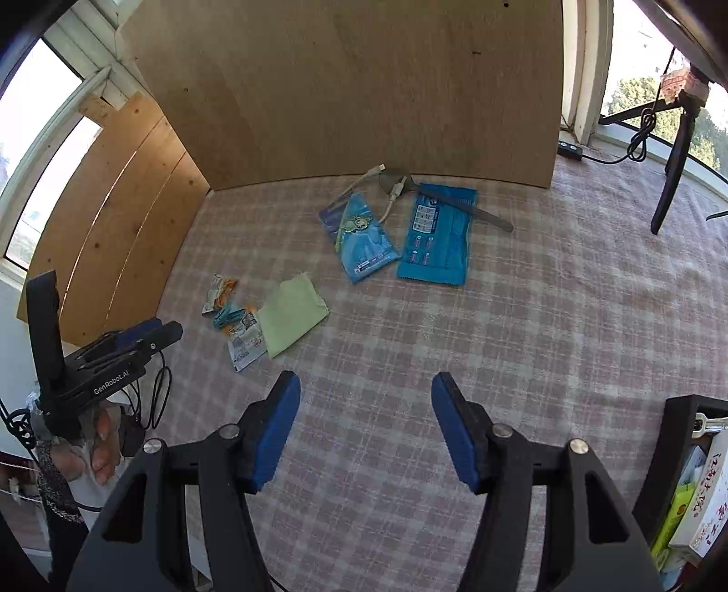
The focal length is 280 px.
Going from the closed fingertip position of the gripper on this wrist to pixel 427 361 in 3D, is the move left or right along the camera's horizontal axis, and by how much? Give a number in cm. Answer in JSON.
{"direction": "right", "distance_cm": 5.3}

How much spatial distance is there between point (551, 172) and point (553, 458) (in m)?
0.298

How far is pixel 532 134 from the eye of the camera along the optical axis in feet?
0.683

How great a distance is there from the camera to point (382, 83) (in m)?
0.219

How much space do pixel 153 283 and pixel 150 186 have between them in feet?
0.572

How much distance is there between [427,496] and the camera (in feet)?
0.643

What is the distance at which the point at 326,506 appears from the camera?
21.7 cm

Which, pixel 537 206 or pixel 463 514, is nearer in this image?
pixel 463 514

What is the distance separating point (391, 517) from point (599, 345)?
9.62 inches

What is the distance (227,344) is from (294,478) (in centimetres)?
17.8

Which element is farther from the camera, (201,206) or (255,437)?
(201,206)

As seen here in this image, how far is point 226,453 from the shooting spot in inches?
2.50

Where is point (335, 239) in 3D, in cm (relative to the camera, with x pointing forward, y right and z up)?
(30.6, -3.3, 7.1)

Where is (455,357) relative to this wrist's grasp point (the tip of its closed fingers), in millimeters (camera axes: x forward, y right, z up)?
(103, 78, -11)

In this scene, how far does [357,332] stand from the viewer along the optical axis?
269mm

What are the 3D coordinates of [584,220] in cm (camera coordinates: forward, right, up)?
(22.8, 24.1, 9.1)

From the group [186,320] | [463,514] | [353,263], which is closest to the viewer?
[463,514]

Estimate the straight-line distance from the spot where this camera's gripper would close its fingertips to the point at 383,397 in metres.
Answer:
0.121

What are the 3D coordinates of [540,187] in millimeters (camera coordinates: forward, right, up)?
(258, 203, 134)

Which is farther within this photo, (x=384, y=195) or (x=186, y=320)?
(x=186, y=320)

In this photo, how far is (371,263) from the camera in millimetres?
283

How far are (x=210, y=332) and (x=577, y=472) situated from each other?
0.386 meters

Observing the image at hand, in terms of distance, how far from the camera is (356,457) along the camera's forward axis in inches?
8.94

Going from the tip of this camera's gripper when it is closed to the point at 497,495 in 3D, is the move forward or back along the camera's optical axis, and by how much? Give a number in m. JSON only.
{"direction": "back", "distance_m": 0.080}

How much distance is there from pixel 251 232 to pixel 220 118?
0.185 metres

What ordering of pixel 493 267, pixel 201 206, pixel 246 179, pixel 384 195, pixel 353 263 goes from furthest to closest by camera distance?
pixel 201 206
pixel 246 179
pixel 384 195
pixel 353 263
pixel 493 267

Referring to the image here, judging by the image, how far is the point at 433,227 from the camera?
27.8 cm
